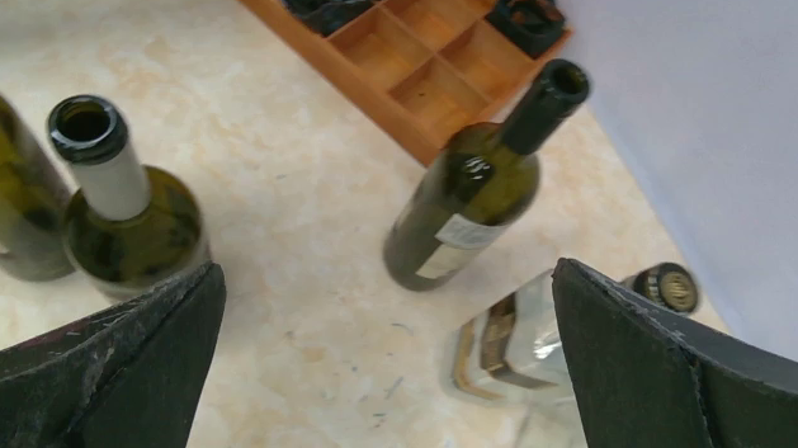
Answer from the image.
Operator: On which side of the wine bottle near (476, 191) does the gripper appear in the picture, right or left?
Robot: left
Operator: Would moving the gripper ahead by 10 inches leave its fingertips short of the wine bottle near (476, 191)? Yes or no?
Robot: No.
Operator: Please say whether the dark green bottle near (136, 244) appears left or right of the wine bottle near (476, 191) in the photo.
Robot: left
